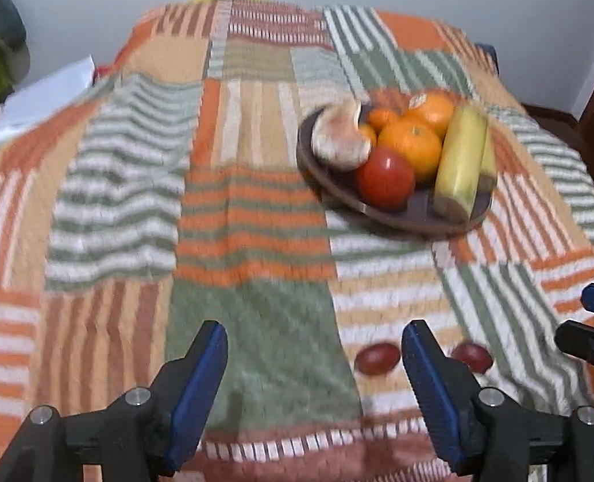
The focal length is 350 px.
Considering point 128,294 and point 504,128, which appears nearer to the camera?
point 128,294

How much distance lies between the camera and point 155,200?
258 millimetres

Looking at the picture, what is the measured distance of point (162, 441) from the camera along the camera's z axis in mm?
64

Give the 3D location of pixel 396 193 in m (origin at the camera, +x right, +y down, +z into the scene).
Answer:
(0.075, -0.036, 0.258)

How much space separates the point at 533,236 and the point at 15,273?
470 mm

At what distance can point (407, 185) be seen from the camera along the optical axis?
0.259m

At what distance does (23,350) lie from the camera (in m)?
0.192

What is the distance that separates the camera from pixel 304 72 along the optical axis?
0.451 m

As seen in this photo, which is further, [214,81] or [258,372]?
[214,81]

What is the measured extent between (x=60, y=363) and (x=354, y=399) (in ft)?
0.631

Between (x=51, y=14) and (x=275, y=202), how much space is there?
4.788 ft

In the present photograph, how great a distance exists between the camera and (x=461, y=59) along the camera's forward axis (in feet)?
1.671

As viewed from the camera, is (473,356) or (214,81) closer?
(473,356)

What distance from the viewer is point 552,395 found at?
0.179 meters

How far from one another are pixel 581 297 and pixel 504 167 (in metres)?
0.219

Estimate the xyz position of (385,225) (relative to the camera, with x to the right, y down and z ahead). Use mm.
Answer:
(71, -12, 279)

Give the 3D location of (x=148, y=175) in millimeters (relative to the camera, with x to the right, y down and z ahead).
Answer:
(-128, -56, 282)

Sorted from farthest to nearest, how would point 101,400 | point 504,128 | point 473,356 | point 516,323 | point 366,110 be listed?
point 504,128
point 366,110
point 516,323
point 473,356
point 101,400

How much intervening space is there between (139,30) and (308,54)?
341mm

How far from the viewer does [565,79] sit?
4.926 feet

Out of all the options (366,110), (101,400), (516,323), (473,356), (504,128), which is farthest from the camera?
(504,128)

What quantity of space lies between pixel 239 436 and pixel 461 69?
0.584m

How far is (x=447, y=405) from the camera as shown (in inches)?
2.75
